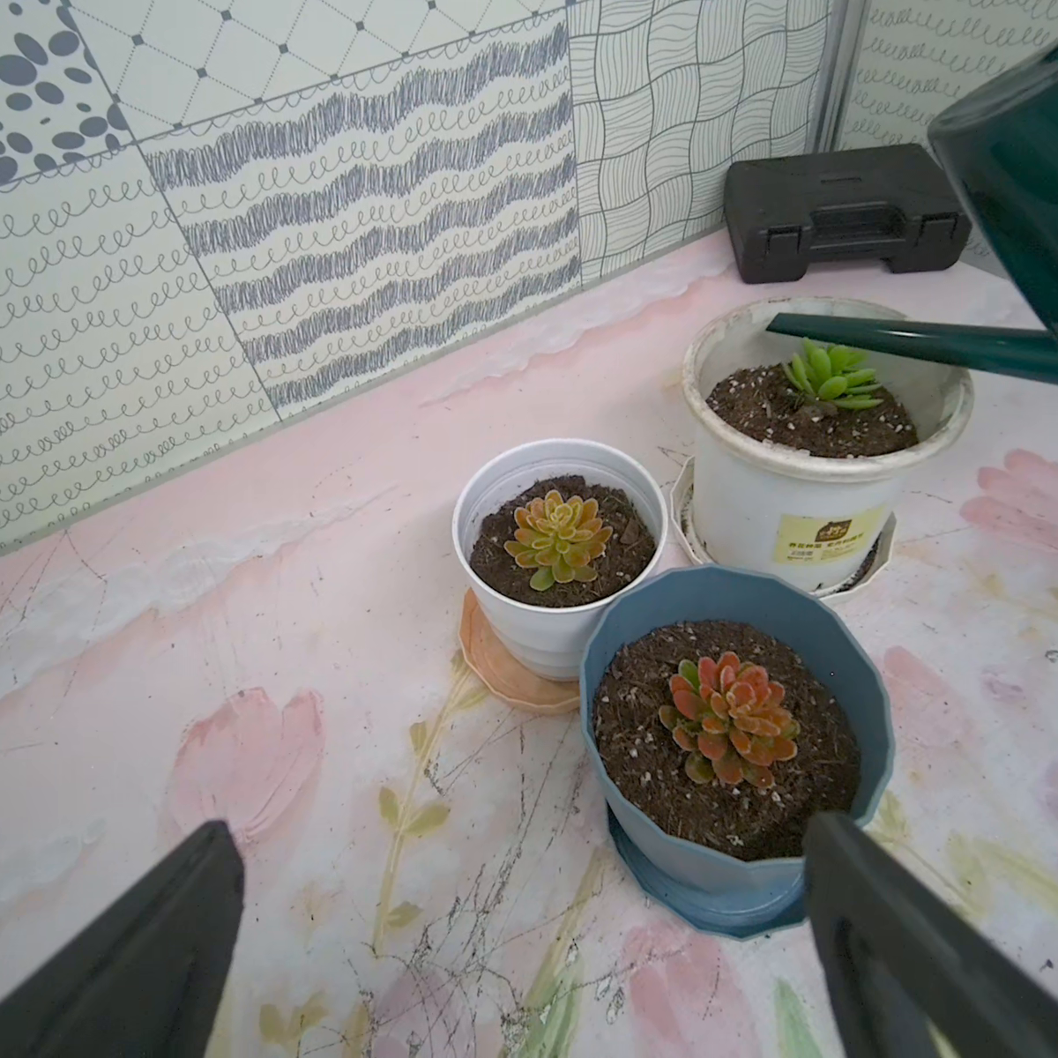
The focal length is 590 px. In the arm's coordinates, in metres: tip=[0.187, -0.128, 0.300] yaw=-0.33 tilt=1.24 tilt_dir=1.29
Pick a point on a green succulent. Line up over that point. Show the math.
Green succulent: at (830, 376)
Going straight down, the gripper lands at: (610, 1037)
Gap right in the picture ≈ 0.185 m
Gap up in the picture ≈ 0.306 m
Picture right, in the arm's axes = (cos(yaw), sin(yaw)) = (cos(-0.33), sin(-0.33)) = (0.946, -0.324)
Picture up, in the arm's axes = (-sin(yaw), cos(yaw)) = (0.324, 0.946)
Move = gap right * picture right + gap up * picture up = 0.185 * (0.946, -0.324) + 0.306 * (0.324, 0.946) = (0.274, 0.230) m
Target = tip + move = (0.187, -0.128) + (0.274, 0.230) = (0.461, 0.102) m
Distance to move = sqrt(0.274^2 + 0.230^2) = 0.358 m
Lined up already (within 0.02 m)? 0.358 >= 0.02, so no
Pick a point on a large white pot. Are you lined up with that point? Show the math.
Large white pot: at (790, 512)
Going straight down, the gripper lands at: (610, 1037)
Gap right in the picture ≈ 0.140 m
Gap up in the picture ≈ 0.228 m
Picture right, in the arm's axes = (cos(yaw), sin(yaw)) = (cos(-0.33), sin(-0.33)) = (0.946, -0.324)
Picture up, in the arm's axes = (-sin(yaw), cos(yaw)) = (0.324, 0.946)
Move = gap right * picture right + gap up * picture up = 0.140 * (0.946, -0.324) + 0.228 * (0.324, 0.946) = (0.206, 0.170) m
Target = tip + move = (0.187, -0.128) + (0.206, 0.170) = (0.393, 0.042) m
Distance to move = sqrt(0.206^2 + 0.170^2) = 0.267 m
Lined up (within 0.02 m)? 0.267 >= 0.02, so no
